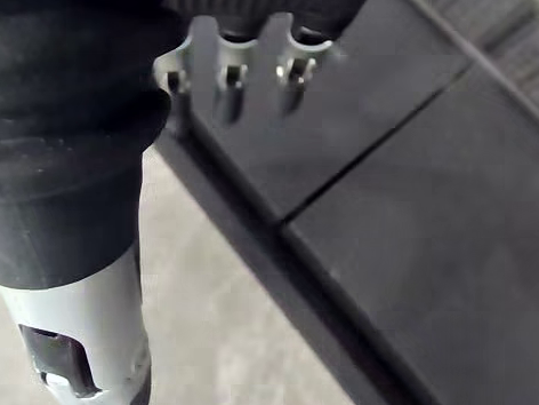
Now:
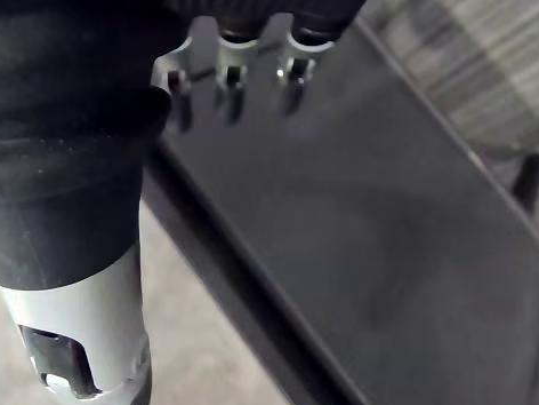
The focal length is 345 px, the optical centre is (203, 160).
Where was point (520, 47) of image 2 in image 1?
out of view
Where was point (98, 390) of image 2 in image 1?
on the gripper
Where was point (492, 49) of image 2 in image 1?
out of view
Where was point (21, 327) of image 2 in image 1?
on the gripper
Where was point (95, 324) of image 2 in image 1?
on the gripper
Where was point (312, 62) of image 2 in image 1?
on the gripper
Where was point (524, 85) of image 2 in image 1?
out of view
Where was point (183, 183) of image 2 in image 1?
[340, 316]
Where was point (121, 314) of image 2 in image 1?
on the gripper
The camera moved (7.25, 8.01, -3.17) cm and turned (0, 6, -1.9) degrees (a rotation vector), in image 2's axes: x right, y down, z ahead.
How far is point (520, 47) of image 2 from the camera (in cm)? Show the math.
Same point in image 1: out of view, so can't triangulate
Depth ~ 52.3 cm
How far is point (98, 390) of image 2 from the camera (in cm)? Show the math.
Same point in image 1: it moves with the camera, so can't triangulate
Depth ~ 7.2 cm
